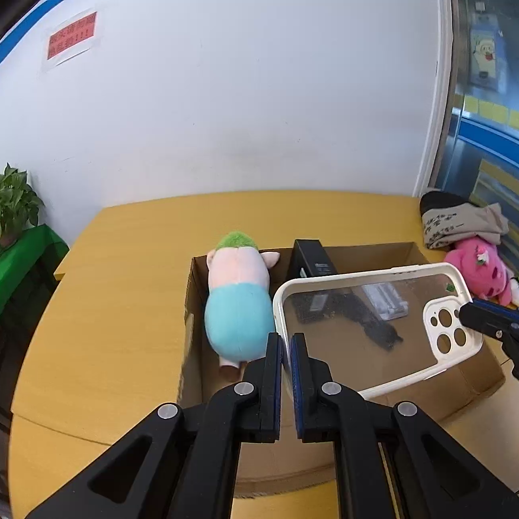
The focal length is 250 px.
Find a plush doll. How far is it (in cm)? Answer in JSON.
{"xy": [238, 312], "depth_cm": 30.1}
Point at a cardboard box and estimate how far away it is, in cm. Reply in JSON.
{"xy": [285, 465], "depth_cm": 23.2}
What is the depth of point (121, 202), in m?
0.76
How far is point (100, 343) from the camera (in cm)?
33.7
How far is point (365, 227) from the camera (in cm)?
69.2
